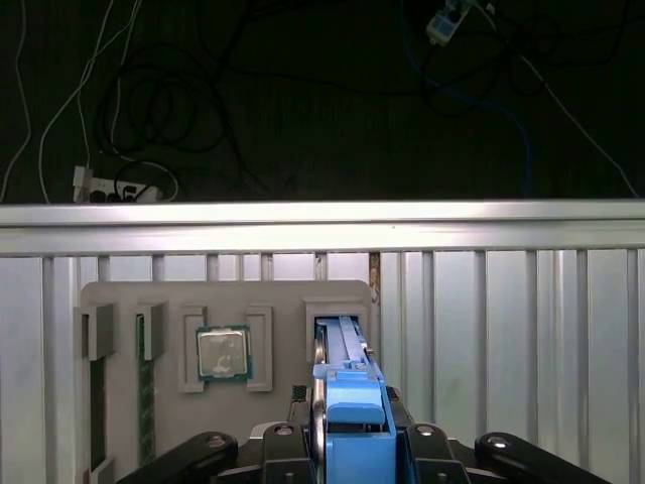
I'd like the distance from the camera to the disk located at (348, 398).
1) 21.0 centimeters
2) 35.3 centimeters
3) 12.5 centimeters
3)
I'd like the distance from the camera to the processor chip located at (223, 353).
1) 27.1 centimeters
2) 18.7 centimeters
1)
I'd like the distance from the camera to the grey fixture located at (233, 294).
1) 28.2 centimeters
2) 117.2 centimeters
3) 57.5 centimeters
1)
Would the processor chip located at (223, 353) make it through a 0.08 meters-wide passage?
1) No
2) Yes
2)
